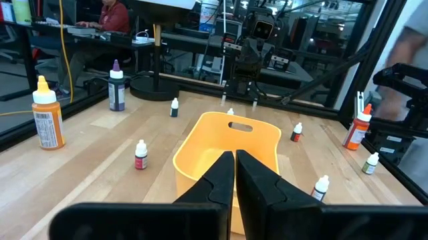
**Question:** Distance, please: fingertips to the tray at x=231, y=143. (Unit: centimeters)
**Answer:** 31.7 centimeters.

